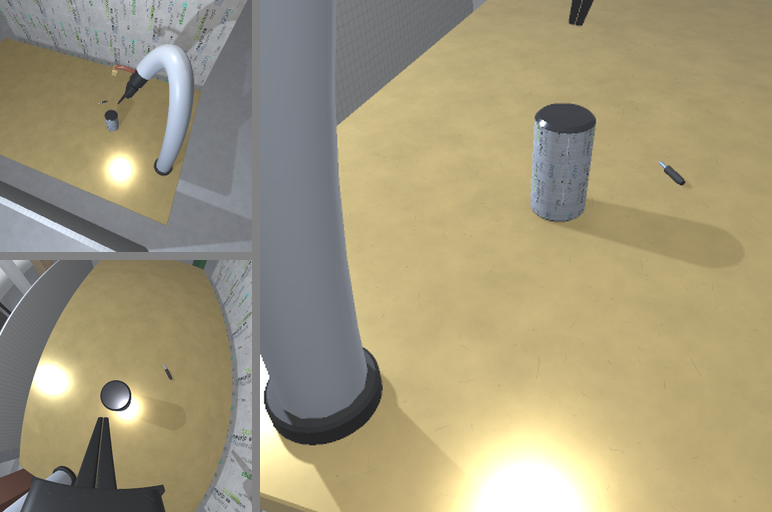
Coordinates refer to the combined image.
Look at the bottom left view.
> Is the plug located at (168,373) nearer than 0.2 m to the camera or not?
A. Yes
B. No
B
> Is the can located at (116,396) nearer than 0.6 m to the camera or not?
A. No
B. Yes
B
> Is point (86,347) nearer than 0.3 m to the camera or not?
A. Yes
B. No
B
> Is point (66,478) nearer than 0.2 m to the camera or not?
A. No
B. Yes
A
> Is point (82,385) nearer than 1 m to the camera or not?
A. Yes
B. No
A
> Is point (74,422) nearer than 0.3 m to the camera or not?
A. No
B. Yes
A
